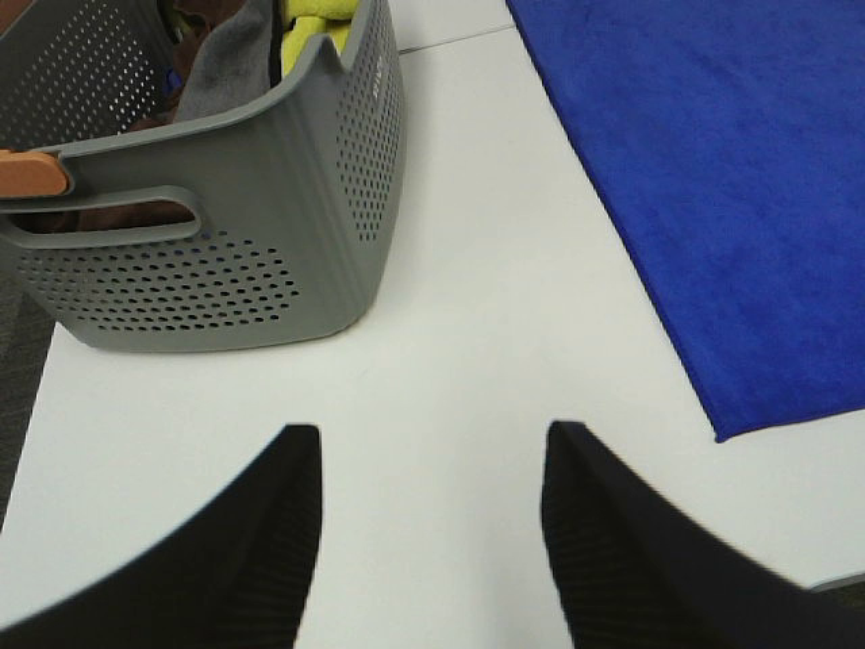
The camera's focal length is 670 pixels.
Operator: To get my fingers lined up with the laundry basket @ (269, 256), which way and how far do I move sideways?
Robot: 0.091 meters to the left
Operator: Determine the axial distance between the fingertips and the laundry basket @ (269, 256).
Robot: 0.279 meters
